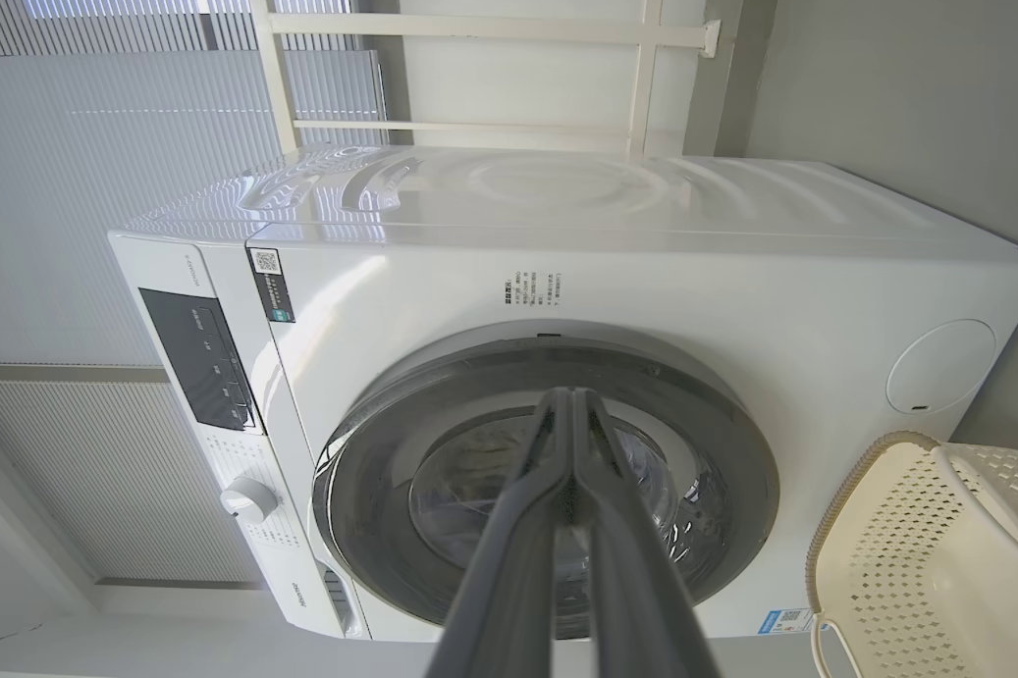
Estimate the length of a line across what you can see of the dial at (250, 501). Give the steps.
Actual size ~ 5.2 cm
Opposite edges: (231, 481), (265, 517)
Size in the image = sqrt((265 - 231)**2 + (517 - 481)**2) = 50 px
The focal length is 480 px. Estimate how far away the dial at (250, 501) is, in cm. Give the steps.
Depth = focal length * actual size / size in the image = 480 * 5.2 / 50 = 49.9 cm
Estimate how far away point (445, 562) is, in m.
0.547
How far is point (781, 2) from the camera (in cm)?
84.6
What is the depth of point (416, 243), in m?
0.366
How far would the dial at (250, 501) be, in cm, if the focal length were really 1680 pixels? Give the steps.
Depth = focal length * actual size / size in the image = 1680 * 5.2 / 50 = 174.7 cm
